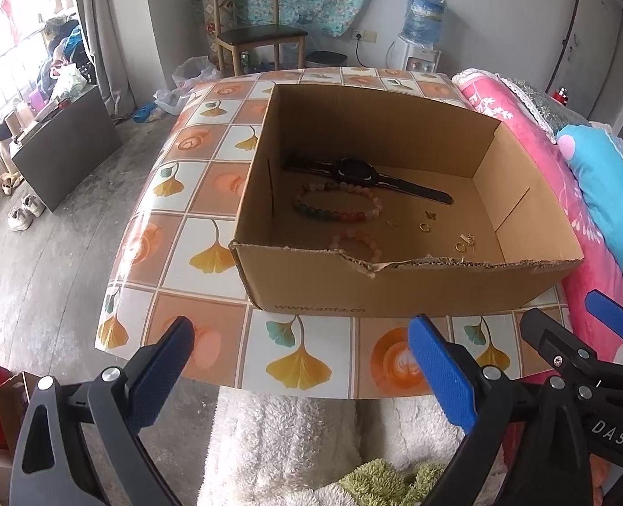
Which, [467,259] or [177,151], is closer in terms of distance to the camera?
[467,259]

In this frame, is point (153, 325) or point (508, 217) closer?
point (153, 325)

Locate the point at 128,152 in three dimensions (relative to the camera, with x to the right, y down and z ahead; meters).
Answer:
(-0.931, -0.508, 1.073)

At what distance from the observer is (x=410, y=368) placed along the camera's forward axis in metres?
0.214

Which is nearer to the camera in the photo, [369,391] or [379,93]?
[369,391]

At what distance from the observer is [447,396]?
72 mm

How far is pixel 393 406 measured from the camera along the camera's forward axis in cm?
24.4

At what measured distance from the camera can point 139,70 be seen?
1.074m

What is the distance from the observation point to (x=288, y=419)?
0.206 m

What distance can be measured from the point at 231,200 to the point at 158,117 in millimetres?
1393

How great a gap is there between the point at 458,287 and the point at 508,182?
203 mm

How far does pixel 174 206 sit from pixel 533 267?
0.375m

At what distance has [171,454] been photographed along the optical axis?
0.490 metres

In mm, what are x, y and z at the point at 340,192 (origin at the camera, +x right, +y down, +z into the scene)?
(35, -72, 316)

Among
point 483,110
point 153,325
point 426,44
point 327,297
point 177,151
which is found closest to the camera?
point 327,297

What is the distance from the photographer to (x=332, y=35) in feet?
4.485

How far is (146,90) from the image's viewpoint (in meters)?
1.202

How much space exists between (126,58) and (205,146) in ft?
4.850

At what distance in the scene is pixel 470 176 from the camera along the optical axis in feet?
1.150

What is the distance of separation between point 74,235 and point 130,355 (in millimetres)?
1035

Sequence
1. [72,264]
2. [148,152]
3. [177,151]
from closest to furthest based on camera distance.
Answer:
[177,151] → [72,264] → [148,152]

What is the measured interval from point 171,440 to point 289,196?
69.3 cm

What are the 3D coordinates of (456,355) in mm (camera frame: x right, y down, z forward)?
(50, 35, 78)
